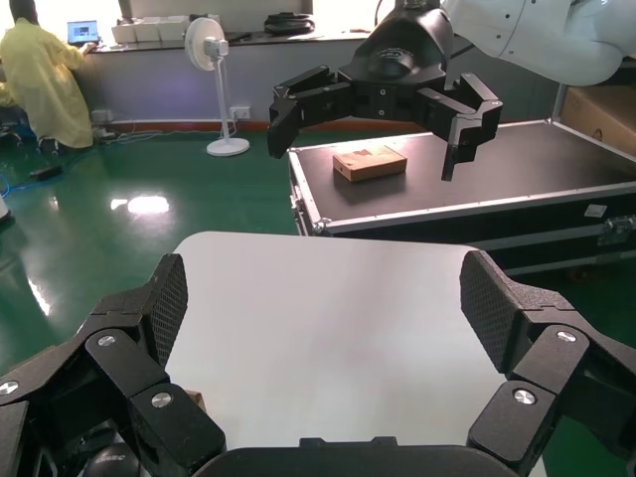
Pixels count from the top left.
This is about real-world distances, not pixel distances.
measured distance pixel (169, 106) to pixel (237, 102): 0.62 meters
true distance pixel (146, 33) to pixel (62, 121): 0.98 meters
black flight case position in the image: (488, 188)
